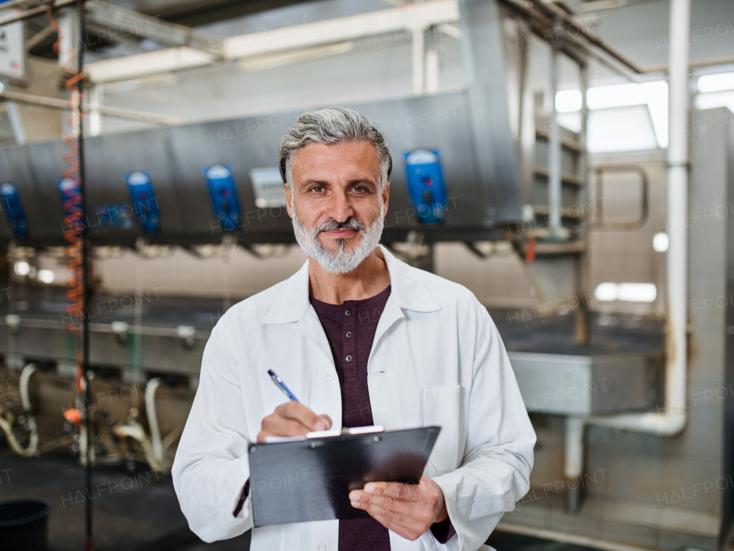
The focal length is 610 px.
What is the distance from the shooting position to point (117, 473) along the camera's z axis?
13.2ft

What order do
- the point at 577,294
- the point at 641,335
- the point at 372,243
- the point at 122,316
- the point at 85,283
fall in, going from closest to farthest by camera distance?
the point at 372,243 < the point at 85,283 < the point at 577,294 < the point at 641,335 < the point at 122,316

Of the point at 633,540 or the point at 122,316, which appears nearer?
the point at 633,540

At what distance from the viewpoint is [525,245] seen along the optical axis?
264 centimetres

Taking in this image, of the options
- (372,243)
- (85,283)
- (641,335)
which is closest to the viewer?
(372,243)

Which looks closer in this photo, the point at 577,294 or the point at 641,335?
the point at 577,294

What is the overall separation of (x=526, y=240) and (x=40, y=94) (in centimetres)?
370

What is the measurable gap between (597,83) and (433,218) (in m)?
2.70

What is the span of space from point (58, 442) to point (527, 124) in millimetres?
4194

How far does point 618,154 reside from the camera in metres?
4.15

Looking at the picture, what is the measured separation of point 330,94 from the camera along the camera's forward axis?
19.5 ft

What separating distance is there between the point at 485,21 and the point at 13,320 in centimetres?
347

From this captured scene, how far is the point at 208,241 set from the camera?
12.4 ft

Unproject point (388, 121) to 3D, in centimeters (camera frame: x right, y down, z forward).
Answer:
(10, -72, 283)

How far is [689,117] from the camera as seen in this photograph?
9.77 feet

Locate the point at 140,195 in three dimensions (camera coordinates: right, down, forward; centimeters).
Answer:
(-145, -51, 383)

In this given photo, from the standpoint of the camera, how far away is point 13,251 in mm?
4878

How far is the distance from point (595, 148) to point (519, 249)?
2020 millimetres

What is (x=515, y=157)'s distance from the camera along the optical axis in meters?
2.54

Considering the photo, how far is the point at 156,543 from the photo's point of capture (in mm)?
3070

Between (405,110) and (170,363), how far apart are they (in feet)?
5.88

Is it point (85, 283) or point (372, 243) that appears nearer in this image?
point (372, 243)

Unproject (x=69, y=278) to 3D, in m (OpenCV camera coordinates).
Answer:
(-3.21, 0.03, 6.47)
